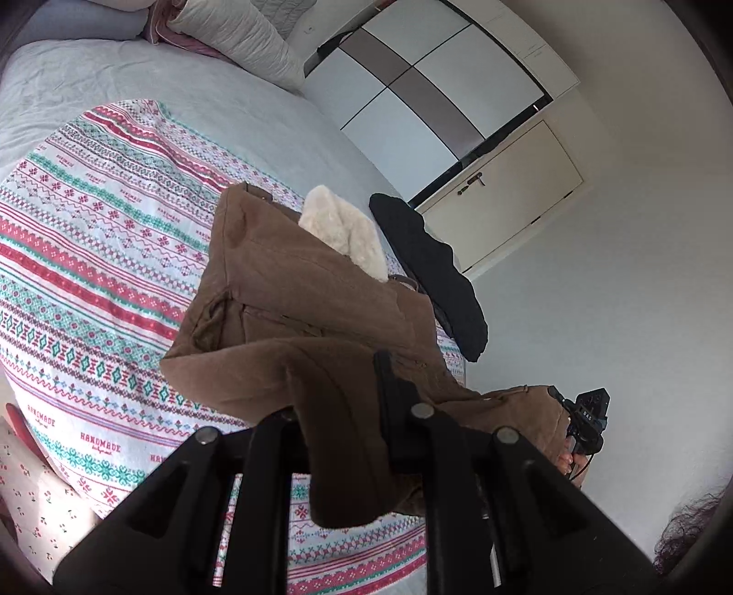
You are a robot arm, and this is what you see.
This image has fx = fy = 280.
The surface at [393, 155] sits 7.0 feet from the camera.
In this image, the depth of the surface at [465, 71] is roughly 5.4 feet.
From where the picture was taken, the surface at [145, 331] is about 0.8 feet away.
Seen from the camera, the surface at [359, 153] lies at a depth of 4.7 feet.
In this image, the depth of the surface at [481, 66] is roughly 5.2 feet.
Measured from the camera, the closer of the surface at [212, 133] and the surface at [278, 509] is the surface at [278, 509].
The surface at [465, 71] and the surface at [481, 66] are 0.5 feet apart.
